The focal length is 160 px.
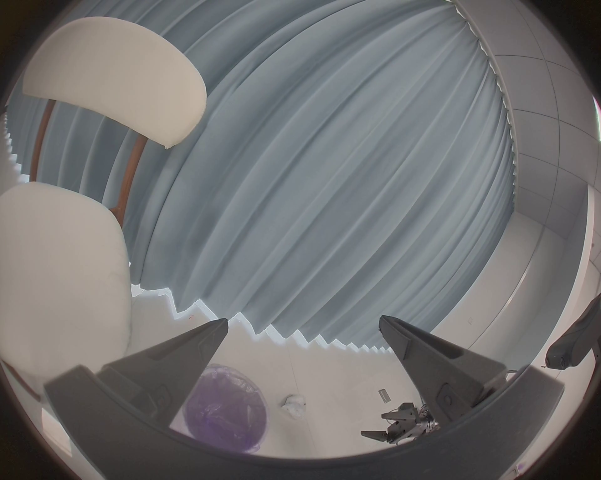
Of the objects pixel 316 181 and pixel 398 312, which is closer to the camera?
pixel 316 181

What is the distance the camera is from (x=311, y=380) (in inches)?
27.26

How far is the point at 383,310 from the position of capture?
1019 millimetres

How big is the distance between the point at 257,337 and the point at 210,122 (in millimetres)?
920

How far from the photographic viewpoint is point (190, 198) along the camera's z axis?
1.385ft

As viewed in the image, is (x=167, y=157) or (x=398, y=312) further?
(x=398, y=312)

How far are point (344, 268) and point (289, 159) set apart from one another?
1.679ft

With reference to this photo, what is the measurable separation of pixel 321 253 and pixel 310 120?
0.47 metres

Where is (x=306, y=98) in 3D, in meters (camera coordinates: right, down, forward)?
(0.012, -0.385, 0.353)

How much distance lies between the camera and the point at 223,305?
641 mm

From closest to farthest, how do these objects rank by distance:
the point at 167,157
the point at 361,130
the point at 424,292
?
the point at 167,157 → the point at 361,130 → the point at 424,292

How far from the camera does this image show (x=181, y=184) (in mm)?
370

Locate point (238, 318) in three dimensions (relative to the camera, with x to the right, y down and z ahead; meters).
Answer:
(-0.338, 0.421, 0.772)

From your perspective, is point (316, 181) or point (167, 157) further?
point (316, 181)

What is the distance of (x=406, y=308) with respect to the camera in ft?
3.63

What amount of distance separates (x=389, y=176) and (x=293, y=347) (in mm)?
1002

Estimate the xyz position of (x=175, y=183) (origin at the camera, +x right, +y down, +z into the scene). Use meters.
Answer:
(-0.345, -0.155, 0.357)

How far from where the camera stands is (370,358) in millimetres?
1173

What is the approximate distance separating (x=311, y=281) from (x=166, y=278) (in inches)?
25.87

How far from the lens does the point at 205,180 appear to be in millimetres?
418

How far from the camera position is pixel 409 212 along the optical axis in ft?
2.39

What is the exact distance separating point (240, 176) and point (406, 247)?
818 mm

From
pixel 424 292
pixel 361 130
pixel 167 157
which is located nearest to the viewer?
pixel 167 157
